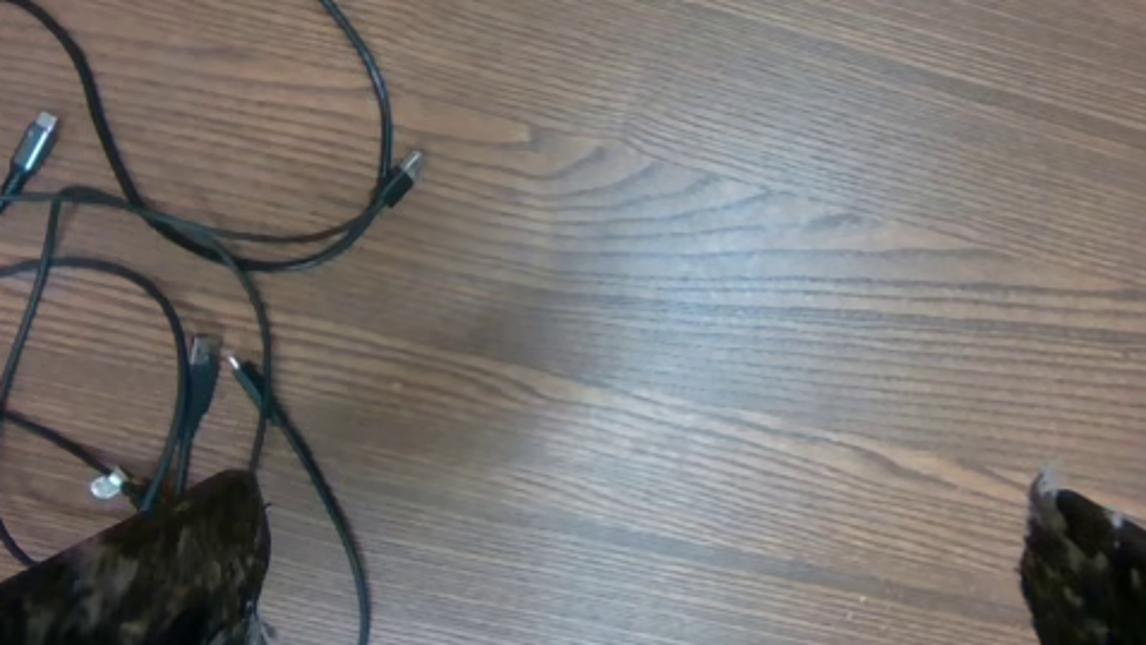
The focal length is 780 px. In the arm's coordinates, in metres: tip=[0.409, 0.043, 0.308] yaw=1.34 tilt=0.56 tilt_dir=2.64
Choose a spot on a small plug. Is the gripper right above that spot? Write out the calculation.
Small plug: pixel (39, 137)
Where the gripper would land: (555, 357)
Offset right in the picture ~ -0.246 m
Offset up in the picture ~ 0.104 m
Picture right, in the arm's axes = (cos(yaw), sin(yaw)) = (cos(1.34), sin(1.34)) = (0.229, 0.973)
Picture up, in the arm's axes = (-sin(yaw), cos(yaw)) = (-0.973, 0.229)
Move = offset right * picture right + offset up * picture up = -0.246 * (0.229, 0.973) + 0.104 * (-0.973, 0.229) = (-0.158, -0.216) m
Goal = tip + move = (0.409, 0.043) + (-0.158, -0.216) = (0.251, -0.173) m
Length of the move = sqrt((-0.158)**2 + (-0.216)**2) = 0.268 m
Lined up (within 0.02 m)? 0.268 >= 0.02, so no
